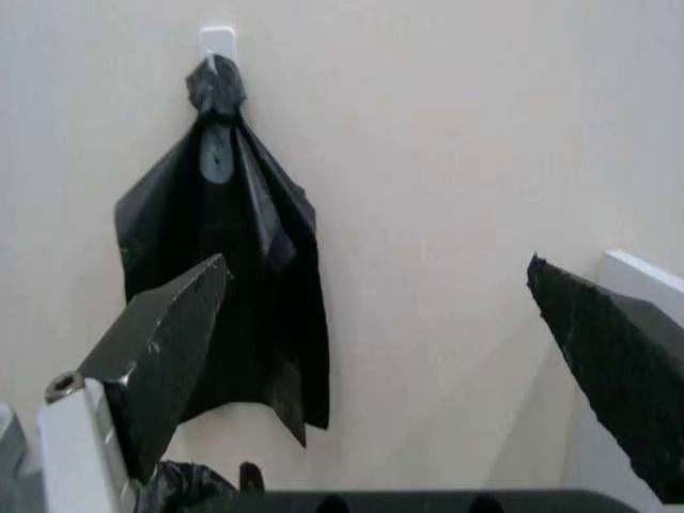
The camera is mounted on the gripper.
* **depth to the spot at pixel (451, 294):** 53.1 cm
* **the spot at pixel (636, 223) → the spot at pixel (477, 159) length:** 24.3 cm
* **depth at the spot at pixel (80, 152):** 51.1 cm
